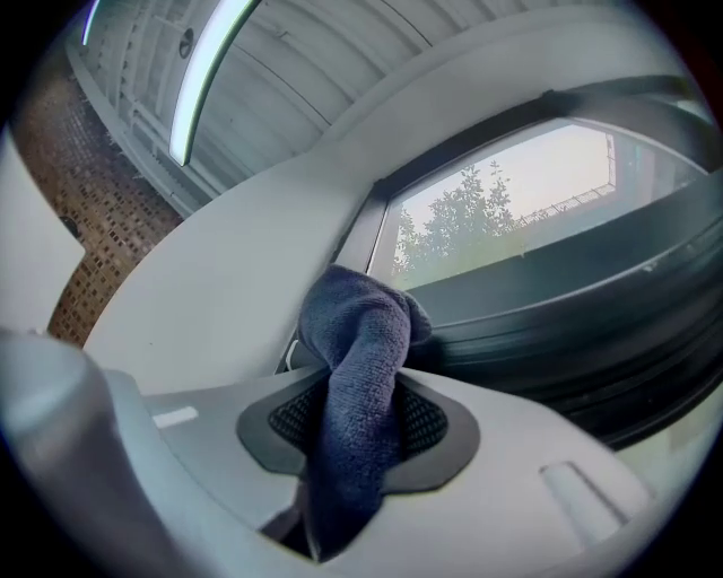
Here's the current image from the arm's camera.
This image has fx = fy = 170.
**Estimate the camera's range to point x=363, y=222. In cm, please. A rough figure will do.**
53 cm

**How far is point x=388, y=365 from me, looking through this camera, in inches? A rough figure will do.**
3 in

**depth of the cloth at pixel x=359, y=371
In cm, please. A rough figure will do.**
8 cm

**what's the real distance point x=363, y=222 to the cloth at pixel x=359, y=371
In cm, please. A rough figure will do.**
51 cm

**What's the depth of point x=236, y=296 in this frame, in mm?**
244 mm

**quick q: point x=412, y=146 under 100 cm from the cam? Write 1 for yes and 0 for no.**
1

